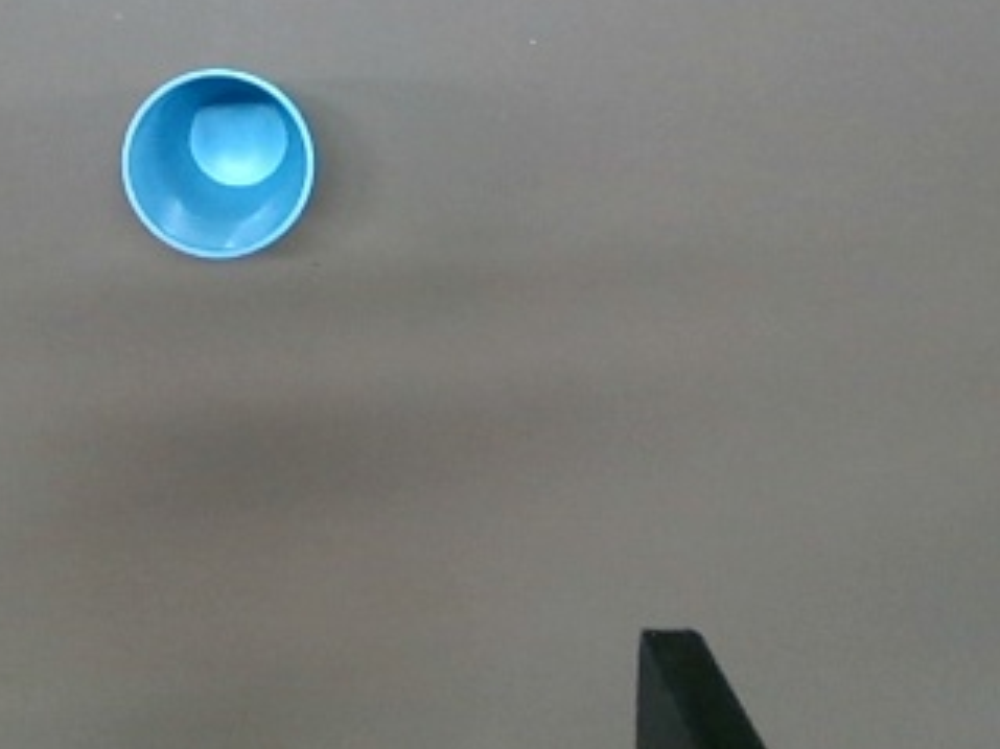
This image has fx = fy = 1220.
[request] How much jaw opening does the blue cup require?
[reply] Looks like 0.087 metres.
